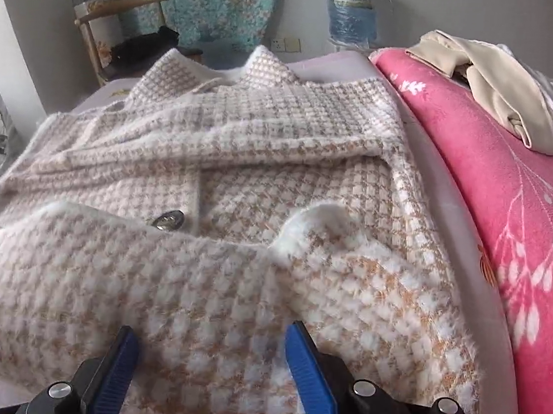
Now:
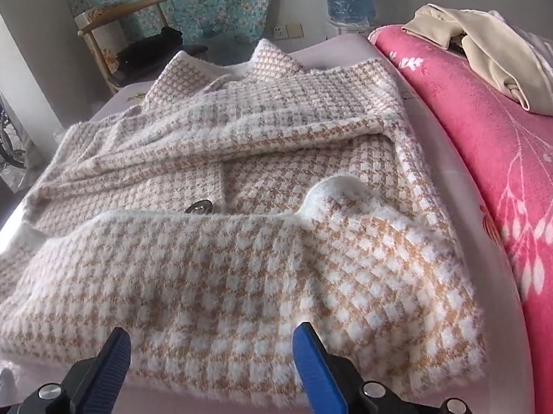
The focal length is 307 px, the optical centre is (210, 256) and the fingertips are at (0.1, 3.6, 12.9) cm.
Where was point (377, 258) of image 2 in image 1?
[364, 302]
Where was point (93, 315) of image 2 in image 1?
[24, 331]
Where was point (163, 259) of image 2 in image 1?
[107, 268]
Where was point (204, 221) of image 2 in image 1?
[165, 237]
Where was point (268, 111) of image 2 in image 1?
[257, 120]
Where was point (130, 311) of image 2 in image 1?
[58, 331]
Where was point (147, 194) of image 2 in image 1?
[116, 197]
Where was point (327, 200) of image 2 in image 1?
[308, 234]
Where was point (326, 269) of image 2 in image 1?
[304, 309]
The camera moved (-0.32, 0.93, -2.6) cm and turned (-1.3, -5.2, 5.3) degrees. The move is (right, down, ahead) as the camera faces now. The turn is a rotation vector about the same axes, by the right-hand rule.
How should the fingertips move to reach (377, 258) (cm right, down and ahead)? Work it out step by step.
Same point in image 1: (364, 302)
Lens distortion: too large to triangulate
Estimated depth: about 15.0 cm
Right of the camera: about 9.1 cm
Down from the camera: about 0.1 cm
Offset = (right, down, depth) - fingertips = (9.1, 0.1, 15.0) - (0.1, 3.6, 12.9) = (9.0, -3.5, 2.1) cm
Between the fingers? no
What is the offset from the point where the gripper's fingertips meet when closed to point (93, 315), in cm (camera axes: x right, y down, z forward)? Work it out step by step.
Same point in image 1: (24, 331)
Lens distortion: too large to triangulate
Estimated depth: about 17.0 cm
Right of the camera: about -6.9 cm
Down from the camera: about 3.5 cm
Offset = (right, down, depth) - fingertips = (-6.9, 3.5, 17.0) - (0.1, 3.6, 12.9) = (-7.0, -0.1, 4.1) cm
Between the fingers? no
